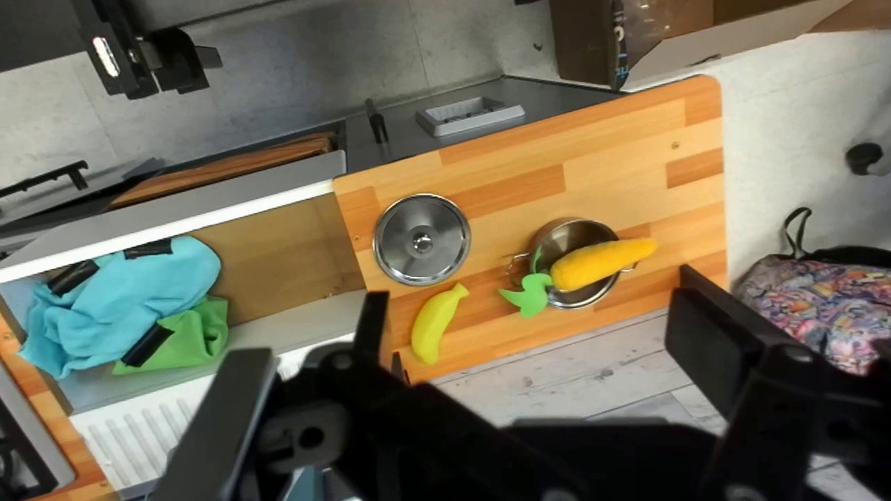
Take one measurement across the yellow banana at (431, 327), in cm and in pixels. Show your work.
True size ≈ 7.9 cm
Endpoints: (417, 357), (450, 289)
Size in the image = √((450 - 417)² + (357 - 289)²) = 76 px
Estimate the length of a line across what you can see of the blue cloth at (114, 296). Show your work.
True size ≈ 9.5 cm
Endpoints: (98, 256), (135, 344)
Size in the image = √((135 - 98)² + (344 - 256)²) = 95 px
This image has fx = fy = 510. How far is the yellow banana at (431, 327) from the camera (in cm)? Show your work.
Distance = focal length · true size / size in the image = 510 · 7.9 / 76 = 53.0 cm
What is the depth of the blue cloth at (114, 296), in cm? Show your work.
Distance = focal length · true size / size in the image = 510 · 9.5 / 95 = 51.0 cm
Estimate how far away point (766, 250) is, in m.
1.27
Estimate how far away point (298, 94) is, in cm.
99.5
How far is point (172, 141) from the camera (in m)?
0.99
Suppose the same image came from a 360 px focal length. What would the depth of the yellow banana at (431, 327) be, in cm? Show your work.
Distance = focal length · true size / size in the image = 360 · 7.9 / 76 = 37.4 cm
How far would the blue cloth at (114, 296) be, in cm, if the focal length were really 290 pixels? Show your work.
Distance = focal length · true size / size in the image = 290 · 9.5 / 95 = 29.0 cm
